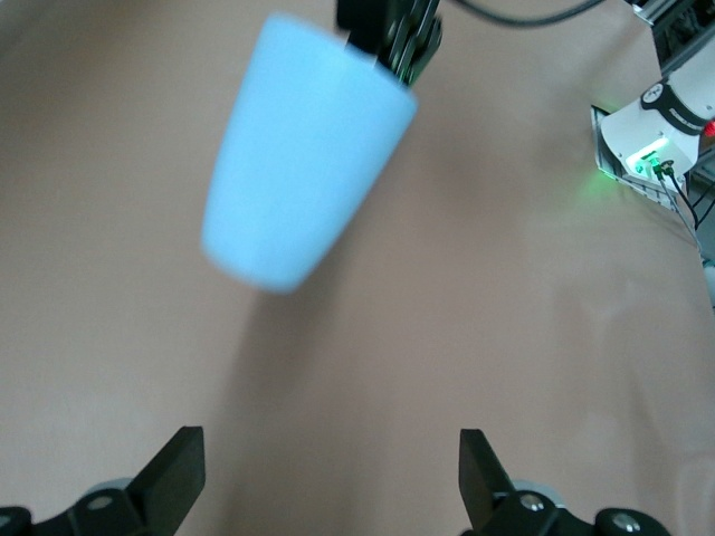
more remote of the point at (575,367) and the cup	The point at (575,367)
the point at (620,491) camera depth	57 cm
the point at (680,322) depth value	77 cm
